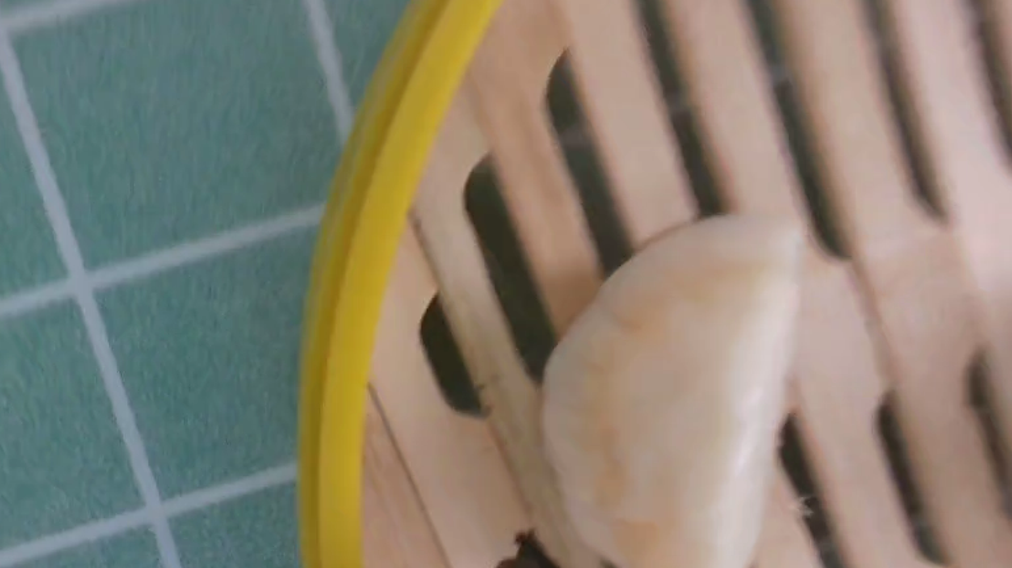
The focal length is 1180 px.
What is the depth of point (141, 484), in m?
0.198
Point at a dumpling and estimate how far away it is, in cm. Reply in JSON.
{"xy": [668, 361], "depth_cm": 15.3}
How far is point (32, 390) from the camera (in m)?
0.192
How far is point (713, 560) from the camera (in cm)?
15.9
